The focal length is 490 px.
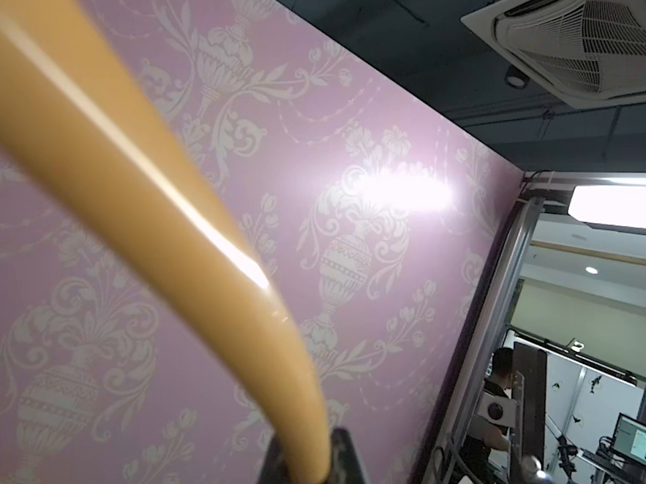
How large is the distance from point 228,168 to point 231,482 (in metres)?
0.39

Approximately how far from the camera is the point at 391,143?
2.422ft

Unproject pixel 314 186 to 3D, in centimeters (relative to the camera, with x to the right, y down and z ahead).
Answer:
(-1.3, -7.7, 69.5)

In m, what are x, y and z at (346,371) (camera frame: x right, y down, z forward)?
(0.033, 0.172, 0.752)

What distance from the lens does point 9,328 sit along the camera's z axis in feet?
1.85

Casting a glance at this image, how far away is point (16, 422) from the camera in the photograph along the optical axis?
580mm

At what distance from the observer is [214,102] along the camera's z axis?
2.044 feet

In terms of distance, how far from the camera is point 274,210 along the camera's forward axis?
67.5 centimetres

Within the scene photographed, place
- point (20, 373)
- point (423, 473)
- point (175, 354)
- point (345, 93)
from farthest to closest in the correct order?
point (423, 473) → point (345, 93) → point (175, 354) → point (20, 373)

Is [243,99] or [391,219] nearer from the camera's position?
[243,99]

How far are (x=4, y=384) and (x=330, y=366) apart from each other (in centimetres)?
40.5

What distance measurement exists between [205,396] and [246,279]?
2.148ft

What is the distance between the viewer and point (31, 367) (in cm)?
57.8

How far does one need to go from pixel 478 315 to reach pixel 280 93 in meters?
0.47

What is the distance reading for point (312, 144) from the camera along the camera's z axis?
0.69 metres

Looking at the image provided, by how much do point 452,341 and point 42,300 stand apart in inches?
23.37

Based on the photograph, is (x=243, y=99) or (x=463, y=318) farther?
(x=463, y=318)

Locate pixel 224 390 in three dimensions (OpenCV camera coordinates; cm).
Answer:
(-13.1, 17.7, 67.8)

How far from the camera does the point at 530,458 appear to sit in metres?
0.71

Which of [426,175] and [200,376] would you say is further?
[426,175]

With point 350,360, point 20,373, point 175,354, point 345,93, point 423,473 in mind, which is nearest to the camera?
point 20,373

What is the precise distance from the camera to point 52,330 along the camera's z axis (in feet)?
1.91

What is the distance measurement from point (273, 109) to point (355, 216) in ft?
0.63
